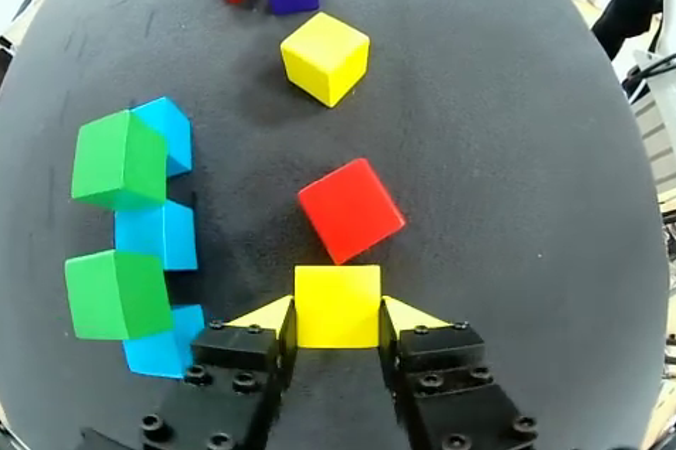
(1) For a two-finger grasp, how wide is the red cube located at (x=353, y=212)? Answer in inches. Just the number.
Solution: 1.1
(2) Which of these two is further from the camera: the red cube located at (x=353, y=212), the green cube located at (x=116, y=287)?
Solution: red cube
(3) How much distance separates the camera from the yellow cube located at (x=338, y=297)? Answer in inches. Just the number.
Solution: 3.9
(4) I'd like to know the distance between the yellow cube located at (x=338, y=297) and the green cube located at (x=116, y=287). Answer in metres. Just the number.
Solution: 0.076
